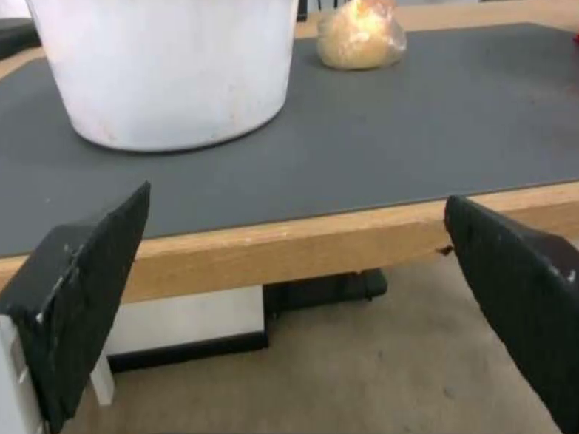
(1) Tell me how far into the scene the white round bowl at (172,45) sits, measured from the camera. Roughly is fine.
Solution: 9 in.
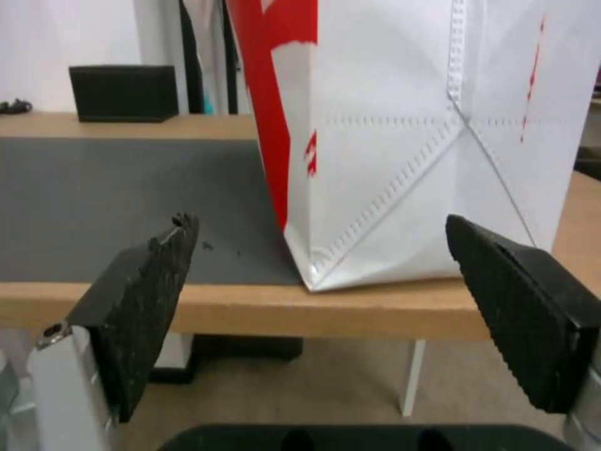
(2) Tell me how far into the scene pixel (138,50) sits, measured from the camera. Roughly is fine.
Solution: 32 in.
